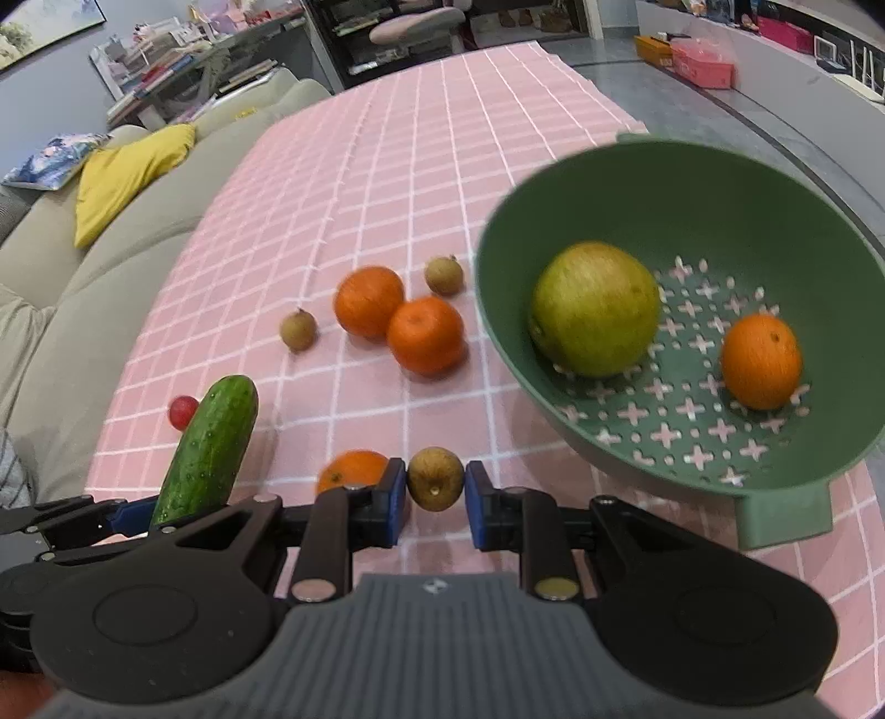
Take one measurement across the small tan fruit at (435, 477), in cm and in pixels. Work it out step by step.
True size ≈ 2.1 cm
Opposite edges: (433, 511), (437, 447)
Size in the image = √((437 - 433)² + (511 - 447)²) = 64 px
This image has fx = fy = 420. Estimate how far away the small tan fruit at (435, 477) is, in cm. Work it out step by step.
Depth = focal length · true size / size in the image = 420 · 2.1 / 64 = 13.8 cm
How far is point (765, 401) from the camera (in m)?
0.150
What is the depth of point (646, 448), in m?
0.179
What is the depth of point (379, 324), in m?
0.249
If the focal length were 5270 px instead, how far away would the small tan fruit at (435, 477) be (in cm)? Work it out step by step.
Depth = focal length · true size / size in the image = 5270 · 2.1 / 64 = 172.9 cm
